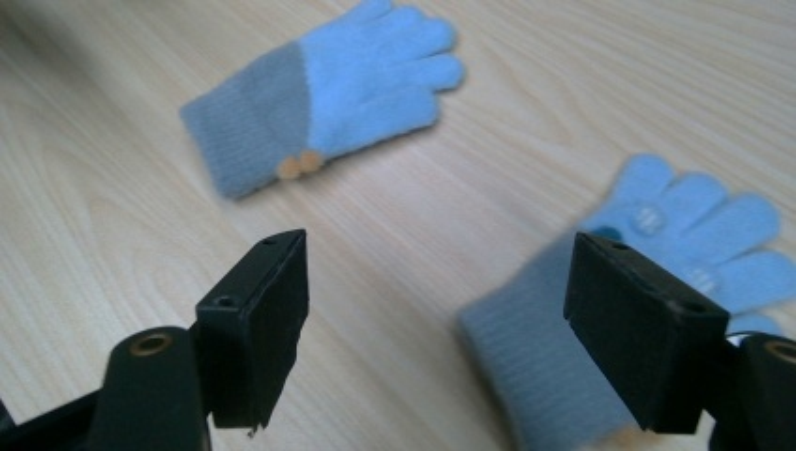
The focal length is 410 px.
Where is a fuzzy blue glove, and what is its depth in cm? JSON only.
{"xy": [338, 91], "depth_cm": 18.8}
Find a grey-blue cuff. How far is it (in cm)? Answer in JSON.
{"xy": [246, 121], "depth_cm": 18.0}
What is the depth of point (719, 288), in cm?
14.7
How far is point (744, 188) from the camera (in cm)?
17.1
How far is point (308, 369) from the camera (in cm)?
15.4
